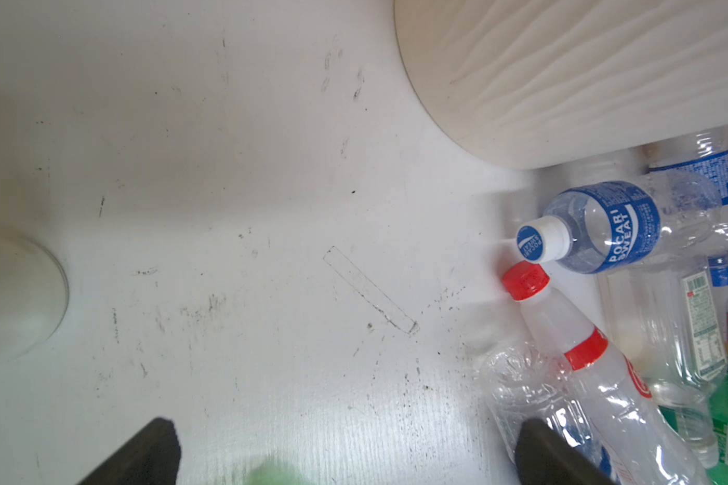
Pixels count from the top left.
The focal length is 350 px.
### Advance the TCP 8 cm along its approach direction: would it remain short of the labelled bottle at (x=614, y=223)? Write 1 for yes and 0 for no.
1

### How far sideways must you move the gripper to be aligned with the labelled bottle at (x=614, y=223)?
Right: 0.183 m.

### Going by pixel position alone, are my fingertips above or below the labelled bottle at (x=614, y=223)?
Below.

